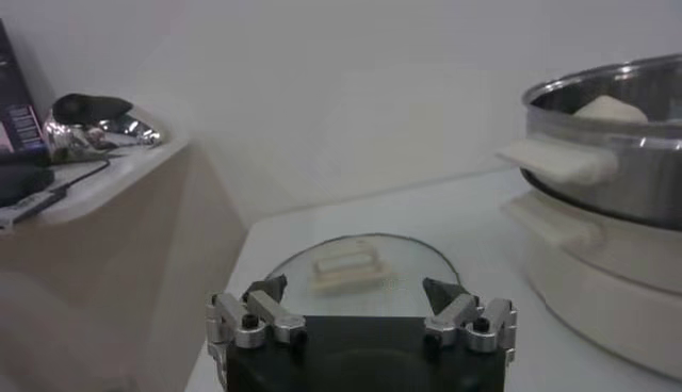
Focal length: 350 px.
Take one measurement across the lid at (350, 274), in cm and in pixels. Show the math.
Actual size: about 27.7 cm
Edge pixels: (271, 273), (457, 276)
Size in pixels = sqrt((457 - 271)^2 + (276 - 273)^2) = 186 px
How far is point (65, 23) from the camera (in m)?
0.591
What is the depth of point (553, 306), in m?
0.369
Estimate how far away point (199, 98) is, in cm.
64.9
